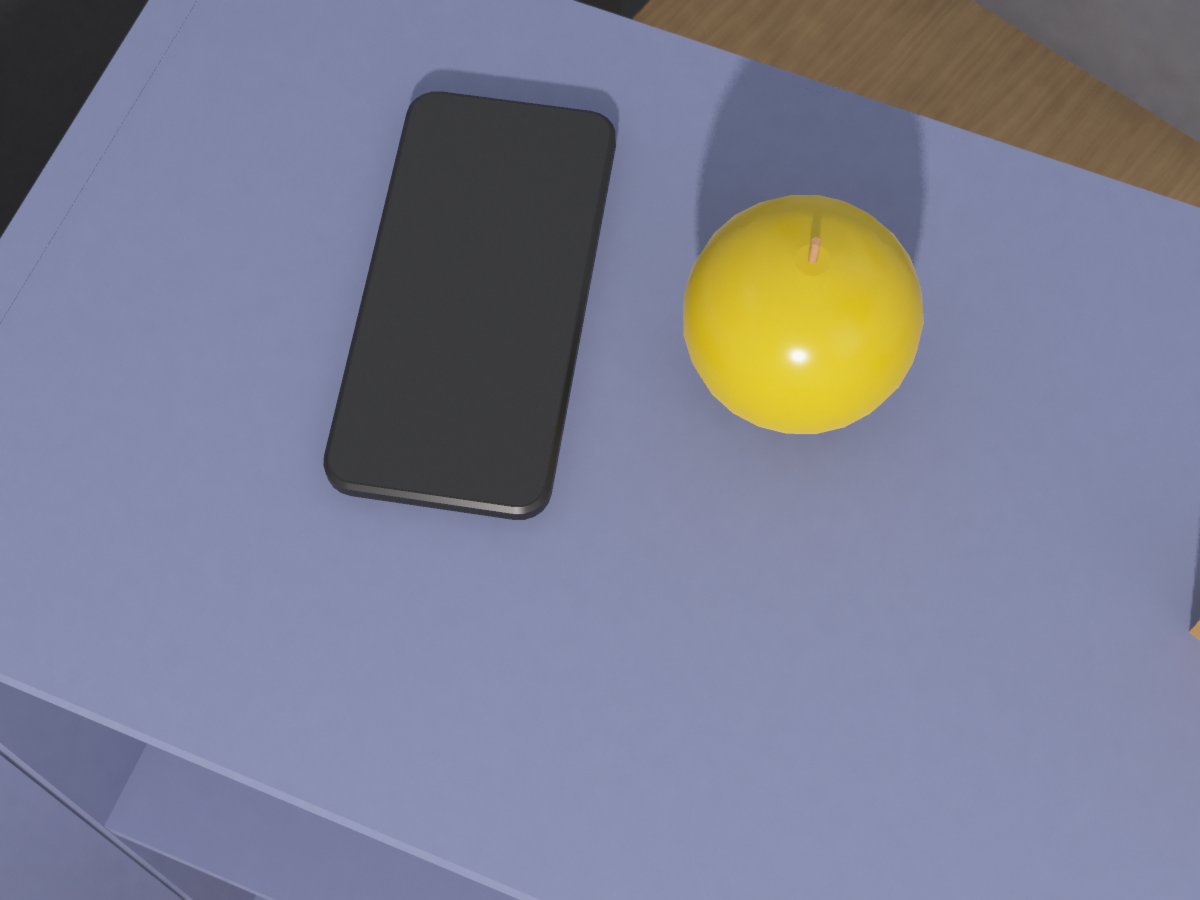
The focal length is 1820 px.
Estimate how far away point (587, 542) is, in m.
0.536
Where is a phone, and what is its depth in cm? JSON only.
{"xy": [473, 307], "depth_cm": 55.9}
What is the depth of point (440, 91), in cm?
59.3
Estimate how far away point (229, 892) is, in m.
1.045
